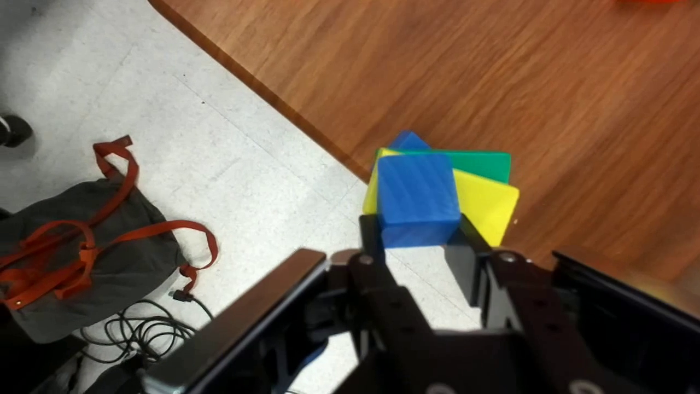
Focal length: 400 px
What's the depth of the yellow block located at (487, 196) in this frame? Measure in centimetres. Maybe 16.7 centimetres.
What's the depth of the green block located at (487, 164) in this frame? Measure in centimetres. Maybe 17.3 centimetres.
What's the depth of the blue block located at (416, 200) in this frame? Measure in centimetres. Maybe 16.0 centimetres.
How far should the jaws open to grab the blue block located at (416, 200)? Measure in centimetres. Around 3.1 centimetres, I'd say.
